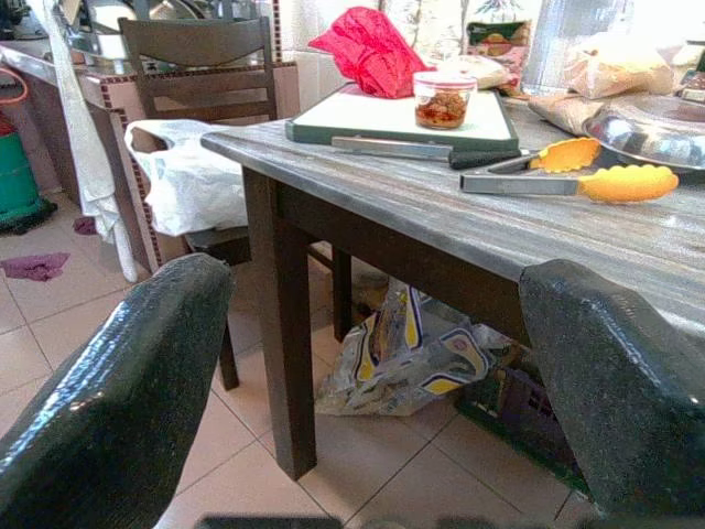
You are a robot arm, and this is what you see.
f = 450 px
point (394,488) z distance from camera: 35.5 inches
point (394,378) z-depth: 37.4 inches
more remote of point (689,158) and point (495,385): point (495,385)
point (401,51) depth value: 29.4 inches
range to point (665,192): 16.0 inches
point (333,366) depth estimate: 45.9 inches
